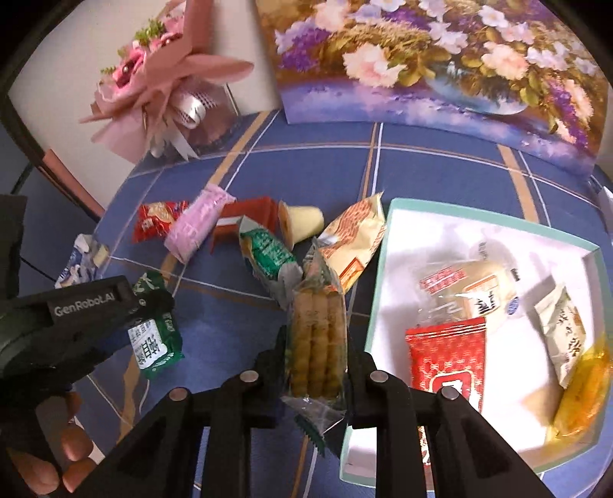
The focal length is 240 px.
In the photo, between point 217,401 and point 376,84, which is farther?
point 376,84

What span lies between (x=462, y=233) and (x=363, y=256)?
11.5cm

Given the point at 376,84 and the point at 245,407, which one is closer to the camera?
the point at 245,407

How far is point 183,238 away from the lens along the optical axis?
241 millimetres

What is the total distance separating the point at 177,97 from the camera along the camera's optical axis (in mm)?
227

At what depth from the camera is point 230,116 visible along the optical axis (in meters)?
0.37

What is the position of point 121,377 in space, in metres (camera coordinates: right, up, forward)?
(-0.248, -0.142, 0.211)

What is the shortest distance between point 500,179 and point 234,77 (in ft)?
1.19

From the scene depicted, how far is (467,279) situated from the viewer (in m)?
0.13

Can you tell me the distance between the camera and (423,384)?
12.8 centimetres

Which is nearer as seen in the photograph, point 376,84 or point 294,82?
point 376,84

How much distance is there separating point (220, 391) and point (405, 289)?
163 mm

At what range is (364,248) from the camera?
0.17 m

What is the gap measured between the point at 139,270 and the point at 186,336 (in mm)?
153

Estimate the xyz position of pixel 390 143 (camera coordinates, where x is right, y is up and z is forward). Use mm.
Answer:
(109, 171, 275)

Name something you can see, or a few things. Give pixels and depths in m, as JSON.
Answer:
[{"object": "roll packet", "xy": [315, 340], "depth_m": 0.091}, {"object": "box", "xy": [382, 276], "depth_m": 0.178}]

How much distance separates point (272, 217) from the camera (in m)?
0.24

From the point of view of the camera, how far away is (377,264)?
0.672 feet
